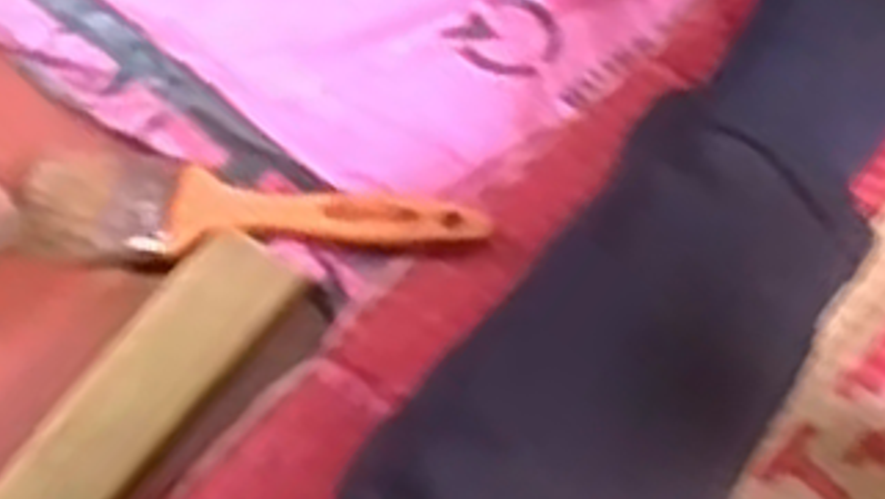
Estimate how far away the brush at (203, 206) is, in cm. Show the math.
Edge pixels: (17, 200), (490, 230)
Actual size across the line of sight ≈ 18.4 cm
Size in the image = √((490 - 17)² + (230 - 200)²) = 474 px
Focal length ≈ 1860 px
Depth = focal length · actual size / size in the image = 1860 · 18.4 / 474 = 72.2 cm
